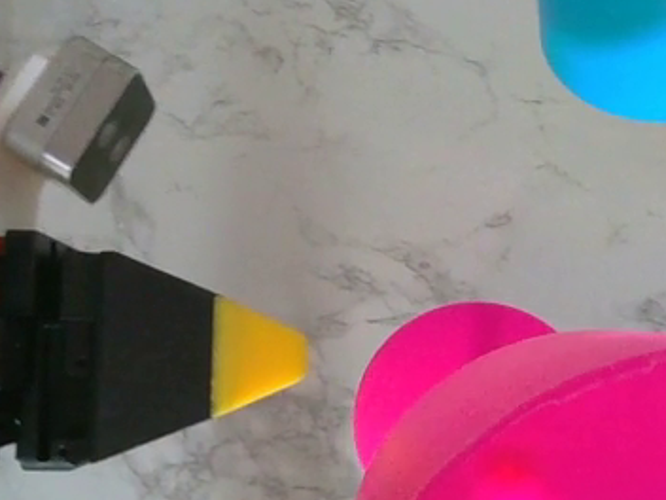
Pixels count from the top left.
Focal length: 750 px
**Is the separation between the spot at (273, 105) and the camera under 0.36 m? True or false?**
false

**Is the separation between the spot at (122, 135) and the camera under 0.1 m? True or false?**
false

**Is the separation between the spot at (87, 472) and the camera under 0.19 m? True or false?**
false

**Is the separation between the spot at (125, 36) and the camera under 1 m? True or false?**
true

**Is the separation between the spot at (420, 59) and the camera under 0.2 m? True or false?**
false

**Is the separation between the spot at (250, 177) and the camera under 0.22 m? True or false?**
false

